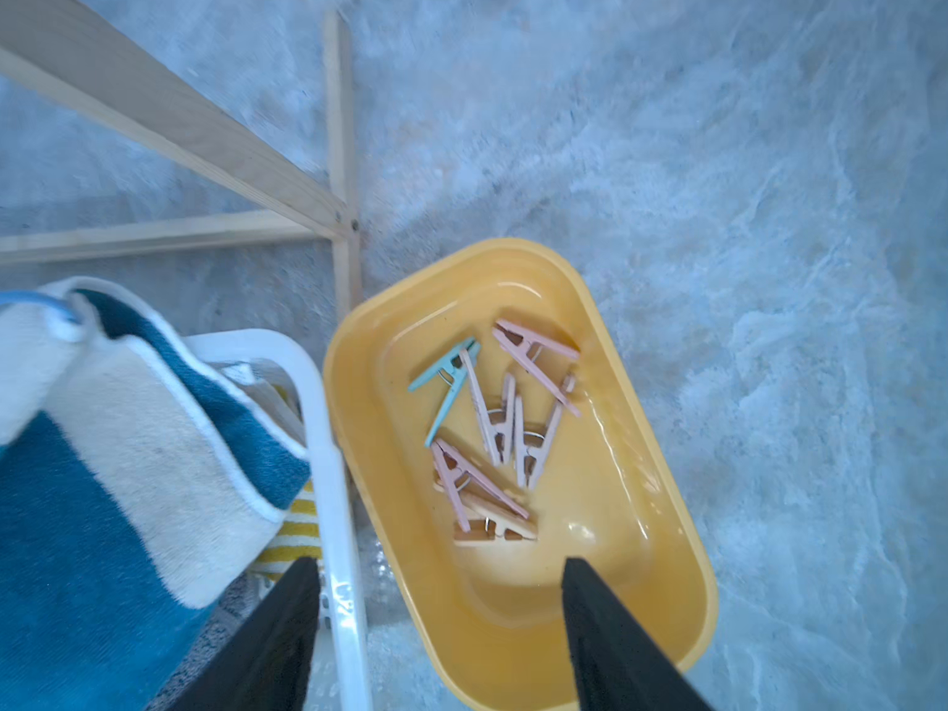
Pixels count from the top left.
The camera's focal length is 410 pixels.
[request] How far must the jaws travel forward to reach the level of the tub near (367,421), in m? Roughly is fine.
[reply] Roughly 0.16 metres.
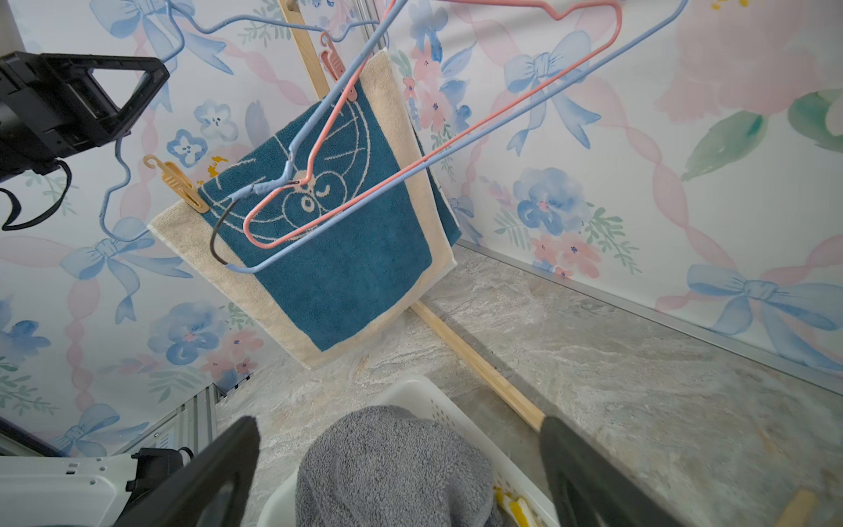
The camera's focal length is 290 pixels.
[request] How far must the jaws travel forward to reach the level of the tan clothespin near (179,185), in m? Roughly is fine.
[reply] Roughly 0.29 metres.
